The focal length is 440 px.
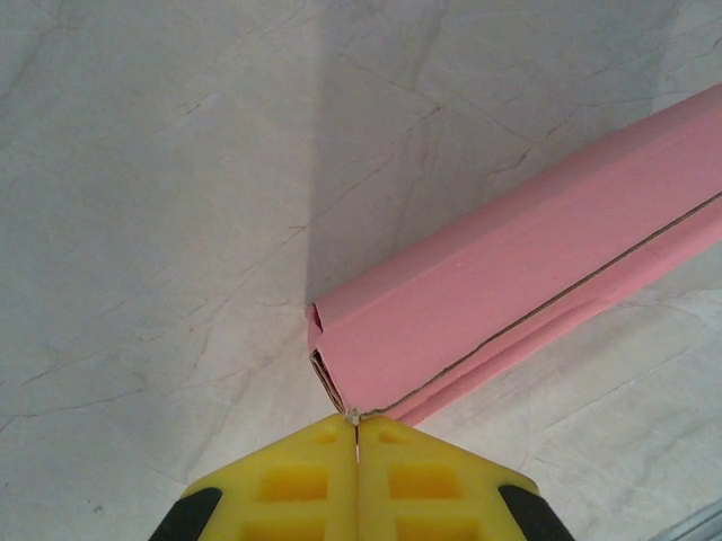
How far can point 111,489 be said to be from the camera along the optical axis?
0.719 ft

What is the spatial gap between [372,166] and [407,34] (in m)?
0.073

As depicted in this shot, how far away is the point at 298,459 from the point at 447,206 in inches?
7.40

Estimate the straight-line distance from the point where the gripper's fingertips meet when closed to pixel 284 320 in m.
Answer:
0.141

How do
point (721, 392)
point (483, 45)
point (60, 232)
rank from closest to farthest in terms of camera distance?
1. point (60, 232)
2. point (483, 45)
3. point (721, 392)

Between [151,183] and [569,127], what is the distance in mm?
225

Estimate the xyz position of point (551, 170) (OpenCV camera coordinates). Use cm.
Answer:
(10.7, -5.5, 24.1)

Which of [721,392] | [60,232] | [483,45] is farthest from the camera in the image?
[721,392]

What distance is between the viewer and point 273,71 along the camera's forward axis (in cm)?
22.5

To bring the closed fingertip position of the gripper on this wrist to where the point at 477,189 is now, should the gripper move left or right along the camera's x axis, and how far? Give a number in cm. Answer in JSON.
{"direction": "right", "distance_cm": 6.6}

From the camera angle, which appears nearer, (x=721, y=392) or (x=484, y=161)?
(x=484, y=161)

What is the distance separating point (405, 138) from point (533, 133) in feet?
0.237

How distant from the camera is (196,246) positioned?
0.222 metres

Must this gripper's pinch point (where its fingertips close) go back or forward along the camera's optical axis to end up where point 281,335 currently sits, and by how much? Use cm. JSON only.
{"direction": "forward", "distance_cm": 13.6}

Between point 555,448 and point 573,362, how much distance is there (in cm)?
5.0

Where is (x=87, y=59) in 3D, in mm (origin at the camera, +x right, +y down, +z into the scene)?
(-130, -104, 214)

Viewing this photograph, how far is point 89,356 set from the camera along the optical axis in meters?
0.217

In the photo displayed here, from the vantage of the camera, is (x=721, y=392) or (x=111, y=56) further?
(x=721, y=392)

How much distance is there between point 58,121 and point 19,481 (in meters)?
0.177

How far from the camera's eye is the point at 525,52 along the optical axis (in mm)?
242

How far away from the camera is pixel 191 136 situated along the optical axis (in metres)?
0.221

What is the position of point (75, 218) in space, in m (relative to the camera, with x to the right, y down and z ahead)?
(-0.137, -0.026, 0.215)

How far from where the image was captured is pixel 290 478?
0.071 meters

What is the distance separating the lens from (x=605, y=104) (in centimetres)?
24.9

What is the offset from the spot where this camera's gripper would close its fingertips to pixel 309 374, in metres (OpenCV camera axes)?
(-0.024, 0.018, 0.138)

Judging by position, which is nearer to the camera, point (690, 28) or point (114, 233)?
point (114, 233)

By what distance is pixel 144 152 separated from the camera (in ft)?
0.715
